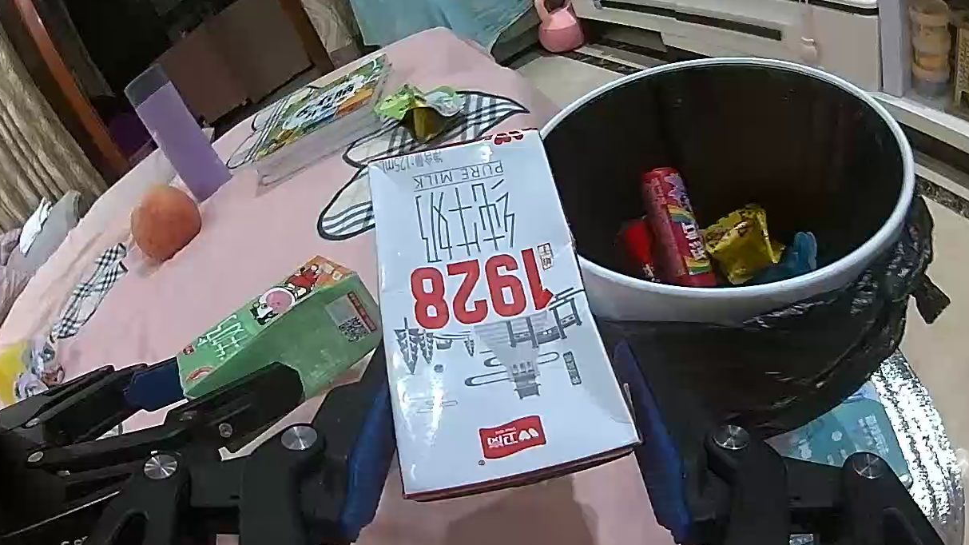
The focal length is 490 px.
Looking through the camera, how would the white milk carton at (502,379) have to move, left/right, up/down and forward/back, to end up at the yellow wrapper at (737,242)? Give it in inches.
Answer:
6 right, 1 up and 8 forward
If someone dragged the trash bin at (800,141) to the white milk carton at (502,379), would that drag bring the object closer to the camera or farther from it?
Answer:
closer
I need the white milk carton at (502,379) at the trash bin at (800,141). Do I move it left or right in the picture?
Answer:
right
Would the white milk carton at (502,379) turn out narrow enough for fingers spreading to 0.93 inches? (yes/no)
Answer:
No
On the screen, to get to the white milk carton at (502,379), which vertical direction does the trash bin at (800,141) need to take?
Answer:
down
